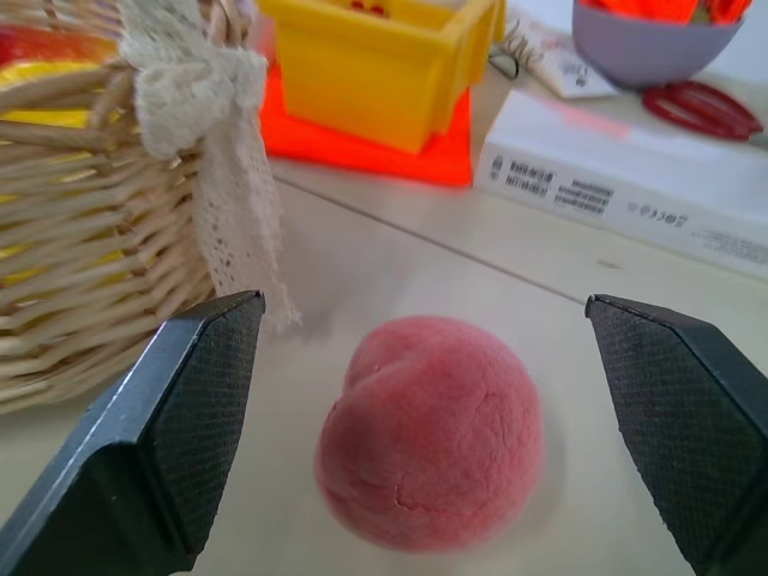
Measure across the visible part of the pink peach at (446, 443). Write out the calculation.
Physical size ≈ 6.1 cm
Edge pixels: (337, 399), (536, 479)
Apparent size = √((536 − 337)² + (479 − 399)²) = 214 px
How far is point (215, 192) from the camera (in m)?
0.159
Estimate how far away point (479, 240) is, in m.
0.268
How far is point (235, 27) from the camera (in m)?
0.150
